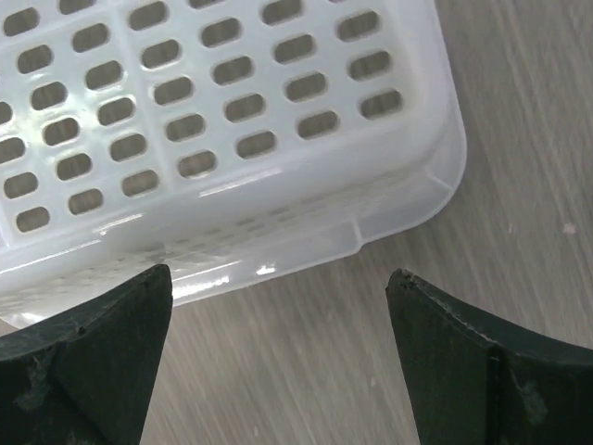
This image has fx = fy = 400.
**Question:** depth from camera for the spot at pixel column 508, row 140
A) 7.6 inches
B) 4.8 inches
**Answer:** A

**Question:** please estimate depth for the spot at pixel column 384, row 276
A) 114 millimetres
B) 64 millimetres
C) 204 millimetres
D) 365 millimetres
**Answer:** C

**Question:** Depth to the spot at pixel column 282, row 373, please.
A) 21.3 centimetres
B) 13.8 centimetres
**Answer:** A

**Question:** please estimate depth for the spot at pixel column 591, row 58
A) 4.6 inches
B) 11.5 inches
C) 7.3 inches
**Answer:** C

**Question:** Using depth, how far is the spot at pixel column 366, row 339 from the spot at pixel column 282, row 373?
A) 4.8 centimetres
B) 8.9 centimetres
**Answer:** A

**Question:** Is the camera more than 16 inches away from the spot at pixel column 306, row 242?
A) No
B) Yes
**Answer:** A

